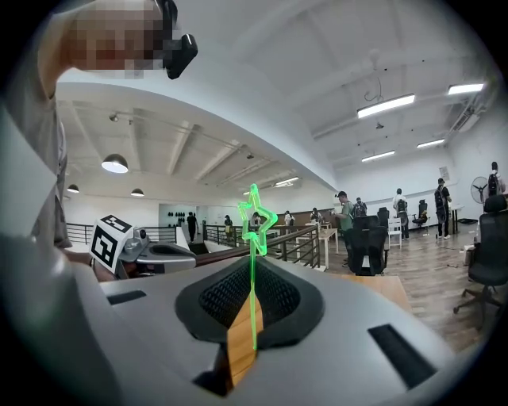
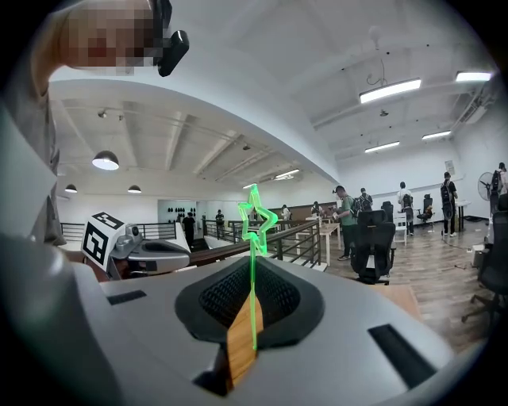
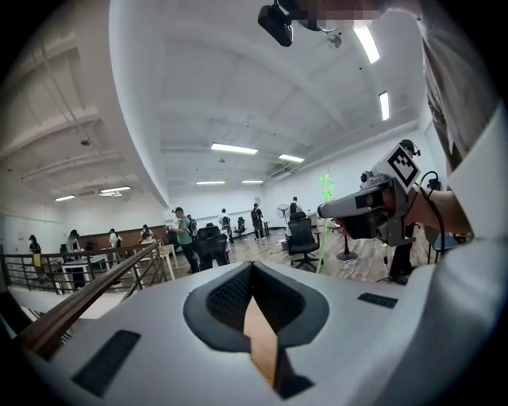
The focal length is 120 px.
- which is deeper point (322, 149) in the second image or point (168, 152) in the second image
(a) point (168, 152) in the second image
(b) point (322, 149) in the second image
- a
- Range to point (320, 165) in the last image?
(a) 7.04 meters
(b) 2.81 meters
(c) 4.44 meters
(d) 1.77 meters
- c
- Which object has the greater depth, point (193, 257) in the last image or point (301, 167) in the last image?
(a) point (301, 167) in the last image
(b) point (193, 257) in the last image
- a
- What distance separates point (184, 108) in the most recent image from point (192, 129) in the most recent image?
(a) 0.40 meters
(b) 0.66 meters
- b
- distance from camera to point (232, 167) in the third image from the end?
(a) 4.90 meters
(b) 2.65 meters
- a
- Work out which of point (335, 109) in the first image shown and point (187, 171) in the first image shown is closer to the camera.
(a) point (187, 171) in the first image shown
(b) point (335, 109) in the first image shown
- b
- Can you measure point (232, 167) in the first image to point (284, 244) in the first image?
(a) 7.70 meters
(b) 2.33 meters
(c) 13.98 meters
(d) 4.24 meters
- d
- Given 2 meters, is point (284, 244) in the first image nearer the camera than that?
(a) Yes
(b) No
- a
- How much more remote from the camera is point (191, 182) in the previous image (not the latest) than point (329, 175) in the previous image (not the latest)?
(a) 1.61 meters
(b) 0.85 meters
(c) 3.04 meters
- c
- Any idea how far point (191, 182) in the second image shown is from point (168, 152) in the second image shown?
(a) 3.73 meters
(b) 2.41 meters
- b
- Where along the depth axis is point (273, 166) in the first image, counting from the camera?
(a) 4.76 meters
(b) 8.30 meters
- a
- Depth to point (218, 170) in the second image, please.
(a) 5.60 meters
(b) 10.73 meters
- a
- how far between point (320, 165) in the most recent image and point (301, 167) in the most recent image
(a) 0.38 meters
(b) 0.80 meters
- b
